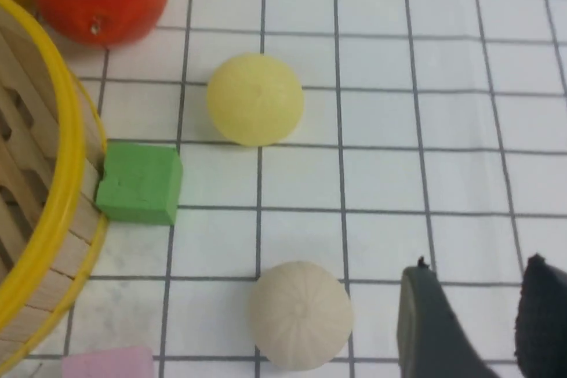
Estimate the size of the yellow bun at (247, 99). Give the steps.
Physical size ~ 5.5 cm
Edges: (207, 99), (303, 99)
Size in the image = 303 - 207 = 96 px
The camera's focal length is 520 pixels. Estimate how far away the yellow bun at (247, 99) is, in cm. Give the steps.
Depth = focal length * physical size / size in the image = 520 * 5.5 / 96 = 29.8 cm
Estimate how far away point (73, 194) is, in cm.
23.7
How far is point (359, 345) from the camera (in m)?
0.274
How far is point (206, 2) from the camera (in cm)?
35.1
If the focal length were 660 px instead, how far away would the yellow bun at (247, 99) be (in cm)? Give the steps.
Depth = focal length * physical size / size in the image = 660 * 5.5 / 96 = 37.8 cm
